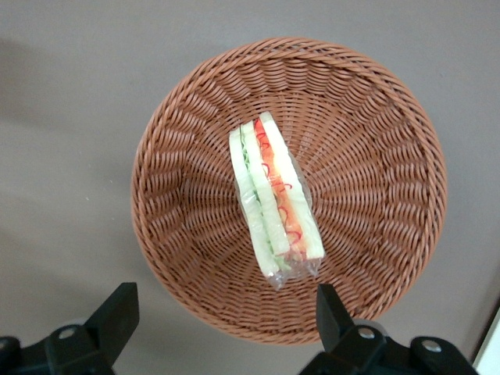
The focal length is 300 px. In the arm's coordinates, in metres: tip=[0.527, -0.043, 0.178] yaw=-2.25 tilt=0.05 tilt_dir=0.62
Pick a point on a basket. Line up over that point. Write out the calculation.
Basket: pixel (360, 137)
Where the gripper would land: (246, 217)
Error right in the picture: about 0.117 m
Error up in the picture: about 0.083 m
Picture right, in the arm's axes = (cos(yaw), sin(yaw)) = (cos(-2.25), sin(-2.25)) = (-0.628, -0.778)
Picture up, in the arm's axes = (-sin(yaw), cos(yaw)) = (0.778, -0.628)
Move = error right * picture right + error up * picture up = 0.117 * (-0.628, -0.778) + 0.083 * (0.778, -0.628) = (-0.009, -0.143) m
Target = tip + move = (0.527, -0.043) + (-0.009, -0.143) = (0.518, -0.186) m
Length of the move = sqrt((-0.009)^2 + (-0.143)^2) = 0.143 m
Lined up before the move (within 0.02 m)? 0.143 >= 0.02, so no
